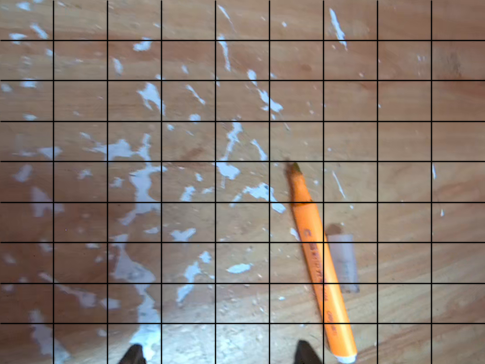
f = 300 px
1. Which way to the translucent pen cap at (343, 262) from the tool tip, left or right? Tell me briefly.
right
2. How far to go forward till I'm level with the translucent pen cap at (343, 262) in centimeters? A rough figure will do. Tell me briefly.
Estimated 9 cm.
